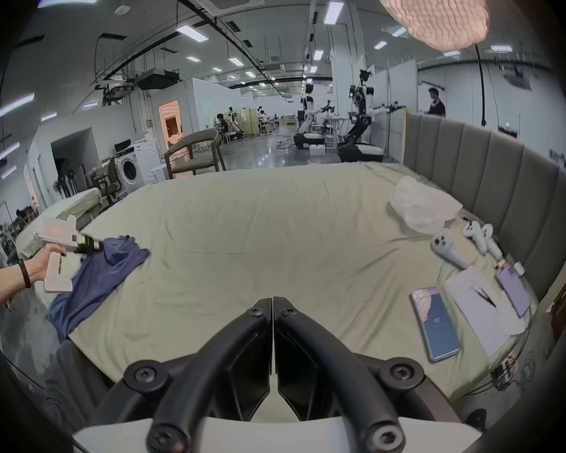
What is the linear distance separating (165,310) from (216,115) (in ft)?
26.64

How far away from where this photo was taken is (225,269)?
1.292 feet

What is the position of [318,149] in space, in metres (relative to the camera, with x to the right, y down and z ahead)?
(0.709, -1.485, 3.289)

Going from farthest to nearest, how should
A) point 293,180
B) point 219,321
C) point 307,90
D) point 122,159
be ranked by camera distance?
point 307,90, point 122,159, point 293,180, point 219,321

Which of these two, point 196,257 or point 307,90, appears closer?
point 196,257

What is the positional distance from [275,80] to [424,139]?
7.68 m

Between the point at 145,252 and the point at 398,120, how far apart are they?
3.60 m

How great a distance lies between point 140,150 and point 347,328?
3.33 m

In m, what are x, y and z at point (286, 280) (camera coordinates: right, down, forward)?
(0.009, 0.111, 0.361)

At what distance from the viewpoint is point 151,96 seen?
5.10 meters

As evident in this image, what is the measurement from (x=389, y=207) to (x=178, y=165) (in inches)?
78.96

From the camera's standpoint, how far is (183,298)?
32.6cm

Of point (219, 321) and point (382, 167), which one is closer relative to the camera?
point (219, 321)

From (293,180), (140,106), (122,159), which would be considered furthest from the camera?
(140,106)

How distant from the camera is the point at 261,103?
633.5 centimetres

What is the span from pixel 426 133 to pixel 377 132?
3245 mm

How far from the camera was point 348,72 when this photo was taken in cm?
411.4

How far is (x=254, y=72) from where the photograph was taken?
18.763 ft

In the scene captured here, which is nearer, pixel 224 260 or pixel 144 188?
pixel 224 260

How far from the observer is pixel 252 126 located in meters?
6.55

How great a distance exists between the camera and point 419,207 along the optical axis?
0.45m

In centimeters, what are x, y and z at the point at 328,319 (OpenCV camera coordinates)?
(8.0, 15.9, 28.2)

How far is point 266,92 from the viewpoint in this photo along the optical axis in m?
6.18
